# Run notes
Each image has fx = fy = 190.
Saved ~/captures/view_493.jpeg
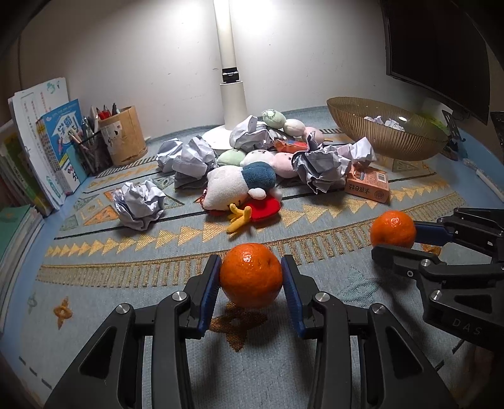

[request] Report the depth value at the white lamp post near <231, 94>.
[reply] approx. 32.2 centimeters
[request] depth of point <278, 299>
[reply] approx. 13.2 centimeters
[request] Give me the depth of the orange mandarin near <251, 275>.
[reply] approx. 9.8 centimeters
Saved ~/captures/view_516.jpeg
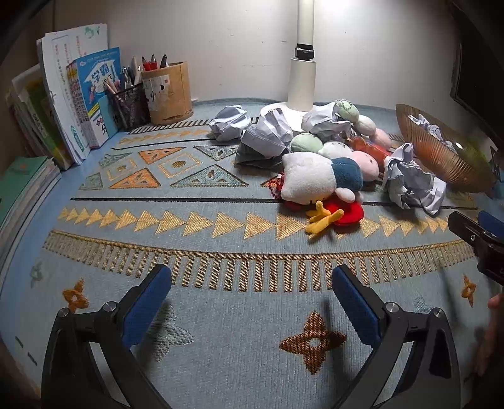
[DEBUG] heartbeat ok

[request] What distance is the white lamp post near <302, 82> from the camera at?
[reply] approx. 27.4 centimeters
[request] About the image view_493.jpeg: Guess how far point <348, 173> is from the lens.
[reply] approx. 21.0 centimeters
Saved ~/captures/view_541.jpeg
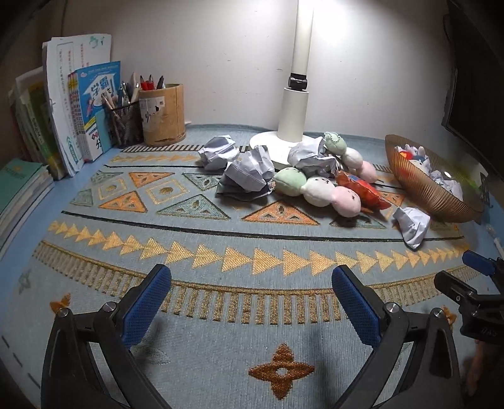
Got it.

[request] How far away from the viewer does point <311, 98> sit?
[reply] approx. 35.0 centimeters
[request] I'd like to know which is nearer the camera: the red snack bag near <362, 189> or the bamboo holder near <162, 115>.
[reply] the red snack bag
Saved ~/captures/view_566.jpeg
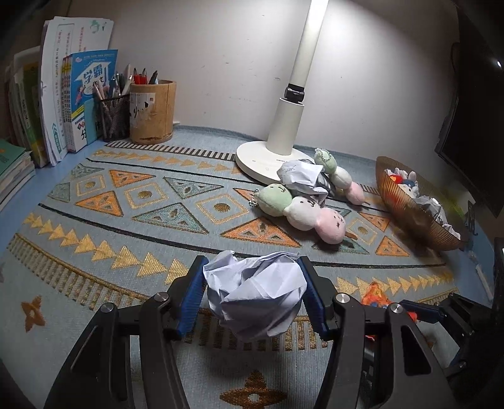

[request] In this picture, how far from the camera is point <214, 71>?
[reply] approx. 31.1 centimeters
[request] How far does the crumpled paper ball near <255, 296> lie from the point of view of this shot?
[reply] approx. 7.3 centimeters
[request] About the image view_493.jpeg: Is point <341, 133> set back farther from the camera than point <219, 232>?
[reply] yes
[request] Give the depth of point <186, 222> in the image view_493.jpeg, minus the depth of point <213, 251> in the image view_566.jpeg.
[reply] 3.0 centimeters
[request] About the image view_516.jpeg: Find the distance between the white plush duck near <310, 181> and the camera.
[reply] approx. 15.5 centimeters
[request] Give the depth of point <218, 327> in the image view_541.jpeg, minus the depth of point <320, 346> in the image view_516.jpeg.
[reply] 2.5 centimeters
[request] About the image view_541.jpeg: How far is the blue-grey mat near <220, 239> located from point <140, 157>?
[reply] approx. 25.4 centimeters
